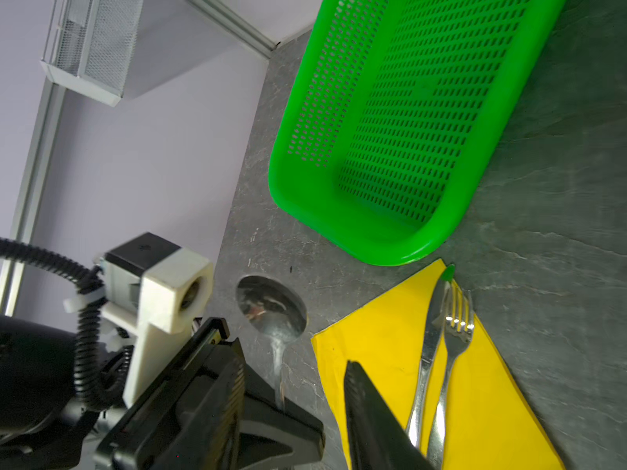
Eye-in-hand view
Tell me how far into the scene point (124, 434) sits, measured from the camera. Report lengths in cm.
12.9 cm
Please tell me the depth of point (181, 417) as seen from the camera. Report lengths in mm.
139 mm
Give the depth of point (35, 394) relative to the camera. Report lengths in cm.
14.1 cm
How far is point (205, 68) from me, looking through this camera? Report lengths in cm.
60.8 cm
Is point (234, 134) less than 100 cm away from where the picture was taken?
yes
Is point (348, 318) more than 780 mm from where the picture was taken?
no
